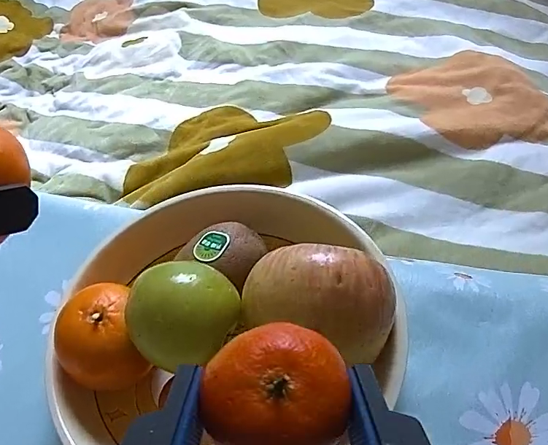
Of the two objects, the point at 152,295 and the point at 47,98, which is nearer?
the point at 152,295

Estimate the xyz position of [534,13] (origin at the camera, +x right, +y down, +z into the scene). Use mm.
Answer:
(576, -482, 801)

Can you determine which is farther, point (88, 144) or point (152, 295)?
point (88, 144)

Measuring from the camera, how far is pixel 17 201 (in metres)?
0.15

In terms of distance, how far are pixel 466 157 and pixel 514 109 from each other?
14.8 cm

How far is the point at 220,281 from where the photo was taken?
202 mm

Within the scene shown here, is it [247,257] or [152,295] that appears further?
[247,257]

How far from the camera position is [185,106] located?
0.73 meters

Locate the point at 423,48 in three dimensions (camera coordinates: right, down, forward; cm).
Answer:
(27.0, -32.1, 74.3)

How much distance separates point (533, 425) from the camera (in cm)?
19.4

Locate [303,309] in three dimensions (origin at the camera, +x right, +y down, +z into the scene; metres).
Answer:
(0.012, 0.036, 0.182)

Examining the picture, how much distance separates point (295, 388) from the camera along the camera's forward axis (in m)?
0.10

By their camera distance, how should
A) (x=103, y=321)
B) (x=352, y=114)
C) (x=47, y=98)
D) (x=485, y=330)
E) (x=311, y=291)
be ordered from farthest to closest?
(x=47, y=98)
(x=352, y=114)
(x=485, y=330)
(x=103, y=321)
(x=311, y=291)

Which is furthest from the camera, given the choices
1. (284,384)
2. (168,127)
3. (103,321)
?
(168,127)

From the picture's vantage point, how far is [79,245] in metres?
0.32

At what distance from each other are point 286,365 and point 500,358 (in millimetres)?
181

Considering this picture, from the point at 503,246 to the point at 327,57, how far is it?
456 millimetres

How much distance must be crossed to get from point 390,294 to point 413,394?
67 millimetres

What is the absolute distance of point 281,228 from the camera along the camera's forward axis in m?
0.28

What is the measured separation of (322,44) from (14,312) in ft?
2.26

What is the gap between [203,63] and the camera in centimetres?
81.2

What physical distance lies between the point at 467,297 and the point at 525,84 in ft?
1.85

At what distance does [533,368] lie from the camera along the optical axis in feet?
0.70
